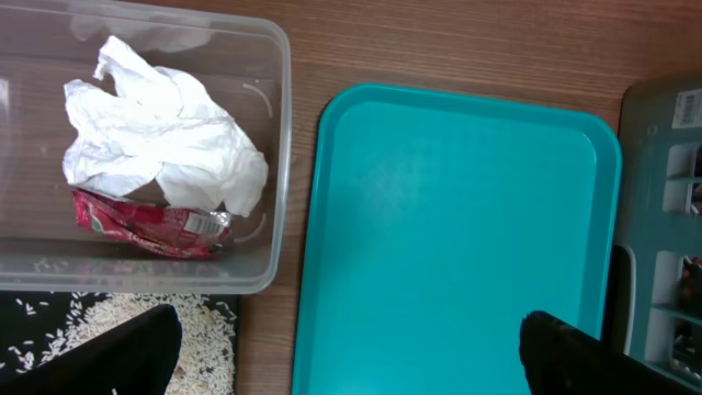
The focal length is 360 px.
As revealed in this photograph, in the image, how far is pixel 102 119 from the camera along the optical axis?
0.30 m

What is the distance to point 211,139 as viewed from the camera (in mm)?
301

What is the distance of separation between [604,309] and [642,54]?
271 mm

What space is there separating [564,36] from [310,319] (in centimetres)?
38.2

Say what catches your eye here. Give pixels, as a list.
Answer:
- clear tub [279, 131]

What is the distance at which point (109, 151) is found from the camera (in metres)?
0.30

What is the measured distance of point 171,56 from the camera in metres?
0.30

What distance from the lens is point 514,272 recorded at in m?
0.36

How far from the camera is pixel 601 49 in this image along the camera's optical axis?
367 mm

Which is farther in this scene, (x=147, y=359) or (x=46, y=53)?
(x=46, y=53)

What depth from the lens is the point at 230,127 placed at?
0.994 ft

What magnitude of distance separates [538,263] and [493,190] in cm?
9.0

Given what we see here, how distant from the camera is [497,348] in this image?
361mm

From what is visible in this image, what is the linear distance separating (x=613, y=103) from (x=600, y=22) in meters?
0.09

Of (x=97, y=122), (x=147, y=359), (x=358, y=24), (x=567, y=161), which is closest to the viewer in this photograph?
(x=147, y=359)

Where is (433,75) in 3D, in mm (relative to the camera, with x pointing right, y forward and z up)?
(80, 349, 121)

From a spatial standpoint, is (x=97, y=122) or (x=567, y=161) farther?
(x=567, y=161)

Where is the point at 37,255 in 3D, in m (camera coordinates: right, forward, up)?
(-0.275, 0.309, -0.049)
